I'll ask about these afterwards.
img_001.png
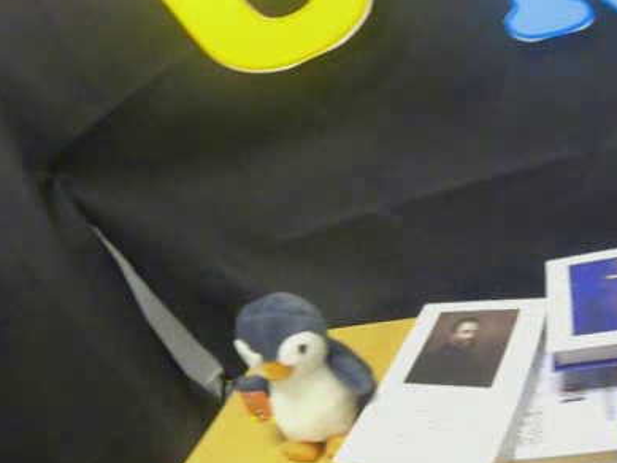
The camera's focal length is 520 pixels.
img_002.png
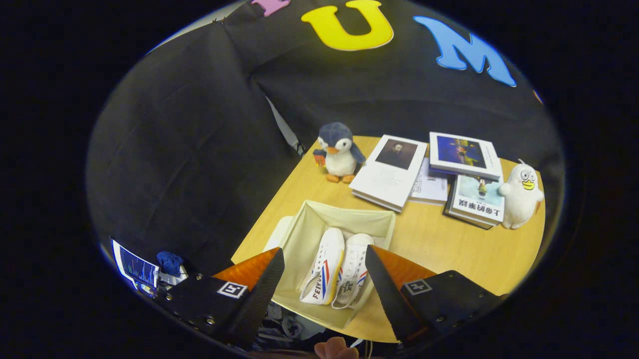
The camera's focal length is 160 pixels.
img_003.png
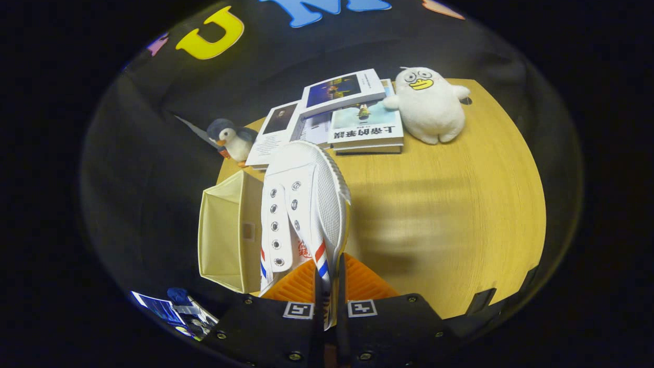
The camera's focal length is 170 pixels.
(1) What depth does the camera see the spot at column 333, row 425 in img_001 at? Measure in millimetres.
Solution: 572 mm, roughly.
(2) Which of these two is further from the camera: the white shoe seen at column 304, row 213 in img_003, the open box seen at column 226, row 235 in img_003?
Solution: The open box sits farther back.
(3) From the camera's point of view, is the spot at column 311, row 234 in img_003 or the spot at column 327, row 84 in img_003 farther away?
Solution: Probably the spot at column 327, row 84 in img_003.
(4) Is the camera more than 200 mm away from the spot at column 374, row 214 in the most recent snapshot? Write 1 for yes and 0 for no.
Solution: 1
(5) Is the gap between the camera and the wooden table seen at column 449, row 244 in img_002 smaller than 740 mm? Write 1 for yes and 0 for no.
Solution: 1
